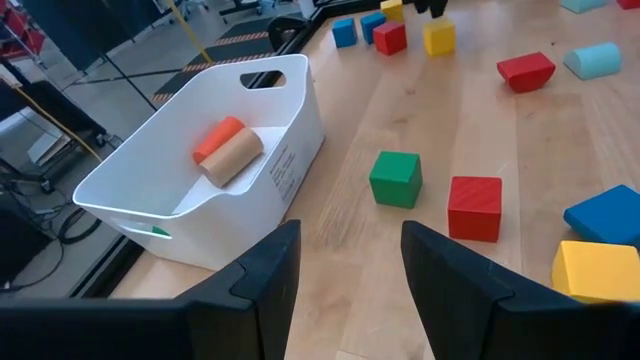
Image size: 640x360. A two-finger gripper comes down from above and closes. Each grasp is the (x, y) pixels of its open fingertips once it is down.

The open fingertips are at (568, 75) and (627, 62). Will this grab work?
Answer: Yes

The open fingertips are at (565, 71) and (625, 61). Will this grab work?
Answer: Yes

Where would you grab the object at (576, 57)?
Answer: [[557, 72], [629, 56]]

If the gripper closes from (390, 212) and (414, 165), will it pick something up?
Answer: Yes

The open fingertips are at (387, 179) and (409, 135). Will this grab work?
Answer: No

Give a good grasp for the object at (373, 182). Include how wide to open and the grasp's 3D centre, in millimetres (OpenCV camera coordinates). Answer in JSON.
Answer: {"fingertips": [[366, 182], [433, 191]], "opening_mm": 53, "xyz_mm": [59, 3, 253]}

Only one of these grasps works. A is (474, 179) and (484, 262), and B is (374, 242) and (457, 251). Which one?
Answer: A

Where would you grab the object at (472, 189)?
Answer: [[433, 212], [518, 220]]

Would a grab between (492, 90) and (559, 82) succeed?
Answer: Yes

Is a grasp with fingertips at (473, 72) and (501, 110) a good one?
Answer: No

